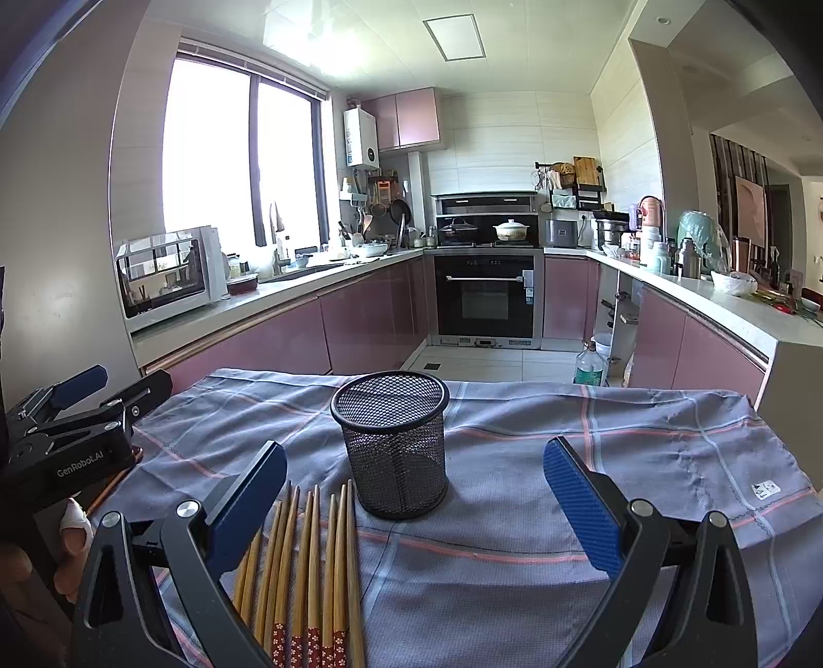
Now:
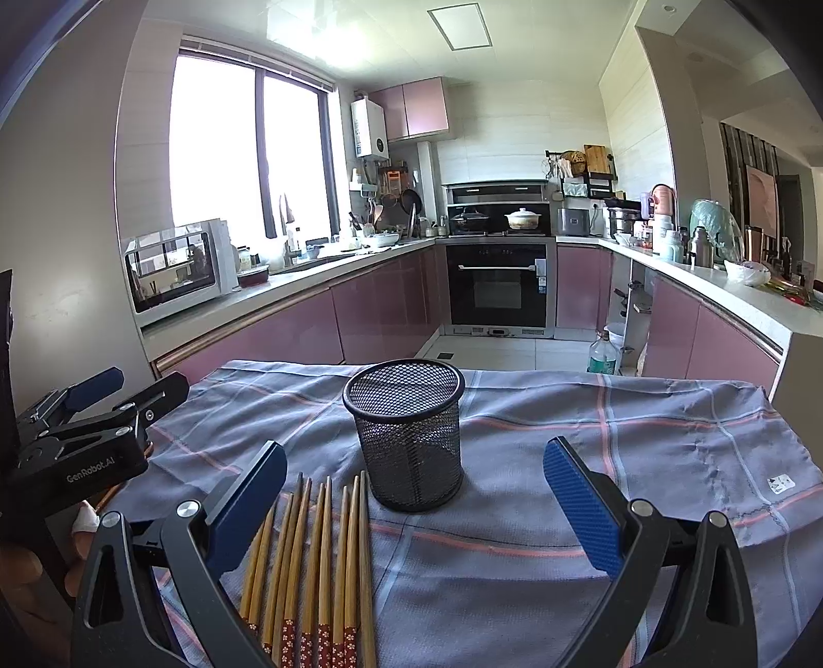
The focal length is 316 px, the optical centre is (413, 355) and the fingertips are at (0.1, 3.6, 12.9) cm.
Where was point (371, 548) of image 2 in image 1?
[358, 555]
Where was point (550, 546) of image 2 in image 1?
[534, 553]
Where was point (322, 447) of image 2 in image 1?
[309, 456]
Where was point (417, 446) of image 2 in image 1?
[403, 455]
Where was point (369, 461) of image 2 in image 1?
[356, 470]
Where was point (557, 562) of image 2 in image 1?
[541, 568]
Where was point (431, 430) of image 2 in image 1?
[416, 440]
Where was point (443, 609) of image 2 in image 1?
[430, 613]
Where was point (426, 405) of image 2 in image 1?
[412, 416]
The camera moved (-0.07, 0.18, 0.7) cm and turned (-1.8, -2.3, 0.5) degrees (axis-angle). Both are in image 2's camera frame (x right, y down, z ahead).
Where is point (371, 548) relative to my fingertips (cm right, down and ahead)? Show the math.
In image 1: (358, 555)
Lens distortion: too large to triangulate
Depth by eye ≈ 20.2 cm
Right of the camera ≈ -3.2 cm
Down from the camera ≈ 14.4 cm
Offset = (right, down, depth) − fingertips = (-3.2, 14.4, 20.2) − (0.1, 3.6, 12.9) = (-3.3, 10.8, 7.3) cm
Between the fingers? no
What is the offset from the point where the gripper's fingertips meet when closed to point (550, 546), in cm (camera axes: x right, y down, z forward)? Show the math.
In image 1: (534, 553)
Lens distortion: too large to triangulate
Depth by eye ≈ 18.0 cm
Right of the camera ≈ 9.8 cm
Down from the camera ≈ 13.7 cm
Offset = (right, down, depth) − fingertips = (9.8, 13.7, 18.0) − (0.1, 3.6, 12.9) = (9.7, 10.1, 5.1) cm
Between the fingers? no
